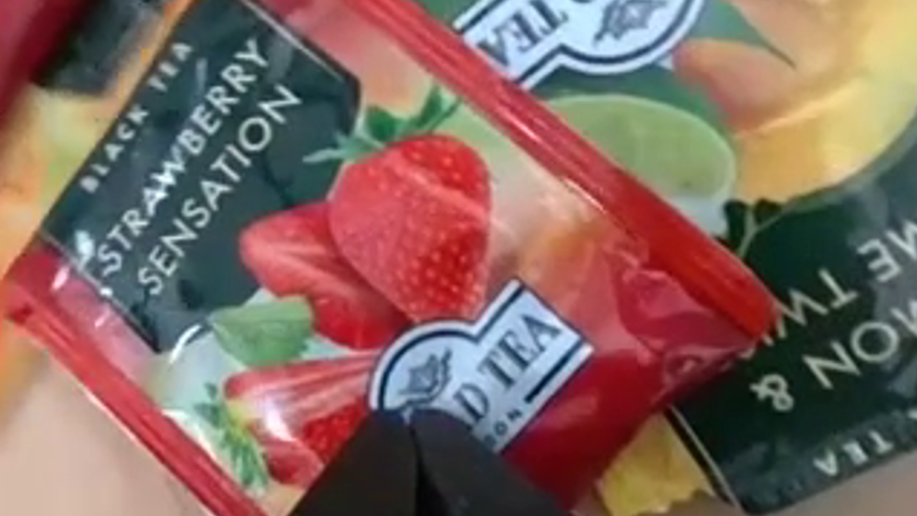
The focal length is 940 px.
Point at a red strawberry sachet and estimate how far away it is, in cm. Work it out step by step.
Position in the image: (341, 243)
Endpoints: (123, 107), (592, 481)
Size in the image = √((592 − 123)² + (481 − 107)²) = 600 px
Actual size ≈ 7.0 cm
Depth = focal length × actual size ÷ size in the image = 940 × 7.0 ÷ 600 = 11.0 cm
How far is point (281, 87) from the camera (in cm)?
10.7
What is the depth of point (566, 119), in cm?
9.8
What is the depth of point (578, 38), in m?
0.098
